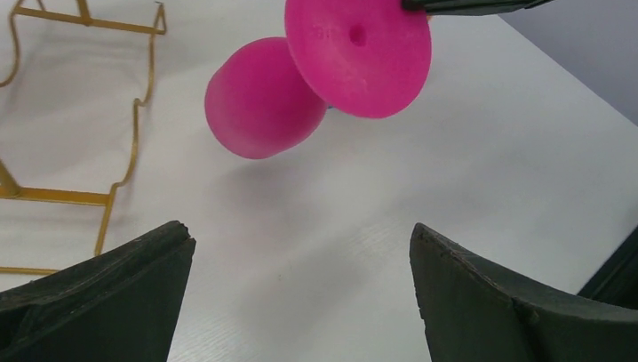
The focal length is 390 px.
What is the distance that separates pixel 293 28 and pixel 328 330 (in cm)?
28.1

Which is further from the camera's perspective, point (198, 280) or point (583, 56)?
point (583, 56)

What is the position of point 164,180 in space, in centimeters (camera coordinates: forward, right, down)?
(39.8, -16.1, -0.1)

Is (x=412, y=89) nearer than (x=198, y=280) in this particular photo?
Yes

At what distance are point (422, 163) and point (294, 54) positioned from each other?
1.207ft

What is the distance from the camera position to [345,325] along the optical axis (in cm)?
35.9

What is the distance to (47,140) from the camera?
0.392 meters

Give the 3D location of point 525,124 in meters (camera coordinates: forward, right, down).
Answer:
(0.583, 0.310, -0.084)

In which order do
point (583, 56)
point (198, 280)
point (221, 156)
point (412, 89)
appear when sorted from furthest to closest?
point (583, 56)
point (221, 156)
point (198, 280)
point (412, 89)

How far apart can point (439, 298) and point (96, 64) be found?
49.7 cm

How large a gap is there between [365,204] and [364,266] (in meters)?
0.075

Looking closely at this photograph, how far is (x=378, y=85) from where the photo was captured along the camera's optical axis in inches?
6.78

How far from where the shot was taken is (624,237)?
0.503 metres

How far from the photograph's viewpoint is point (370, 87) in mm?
170

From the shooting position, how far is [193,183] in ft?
1.324

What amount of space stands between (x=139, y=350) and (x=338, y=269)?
296mm

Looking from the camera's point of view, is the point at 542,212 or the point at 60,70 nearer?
the point at 60,70

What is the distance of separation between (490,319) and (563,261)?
0.463 metres

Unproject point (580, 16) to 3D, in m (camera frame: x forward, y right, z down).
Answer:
(0.681, 0.458, -0.288)

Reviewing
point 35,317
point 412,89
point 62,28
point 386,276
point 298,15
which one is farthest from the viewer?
point 62,28

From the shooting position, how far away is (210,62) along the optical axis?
50.7 cm

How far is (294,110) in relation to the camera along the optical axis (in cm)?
23.8

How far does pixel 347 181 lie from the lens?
1.481 feet
